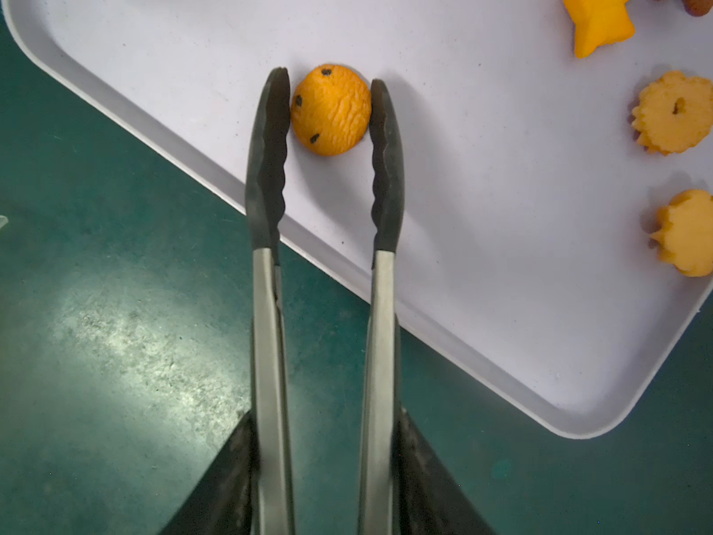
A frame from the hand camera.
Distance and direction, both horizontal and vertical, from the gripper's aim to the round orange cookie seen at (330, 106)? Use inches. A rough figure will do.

Right 0 in, up 3 in.

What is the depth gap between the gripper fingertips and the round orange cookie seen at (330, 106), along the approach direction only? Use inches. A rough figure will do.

4 in.

